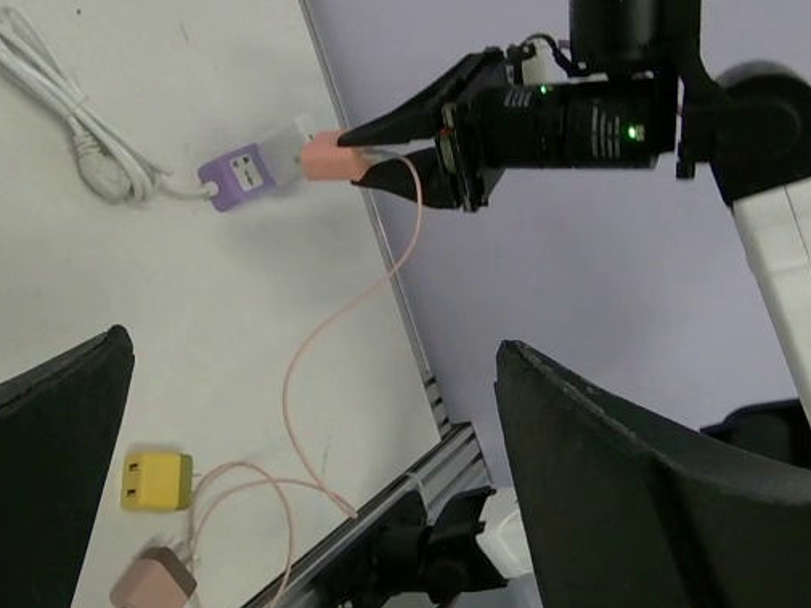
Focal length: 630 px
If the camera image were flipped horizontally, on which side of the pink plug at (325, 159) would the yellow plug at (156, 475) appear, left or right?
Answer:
right
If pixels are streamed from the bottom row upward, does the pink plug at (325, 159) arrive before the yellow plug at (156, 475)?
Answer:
no
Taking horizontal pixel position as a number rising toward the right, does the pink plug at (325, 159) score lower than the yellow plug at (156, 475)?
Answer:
no
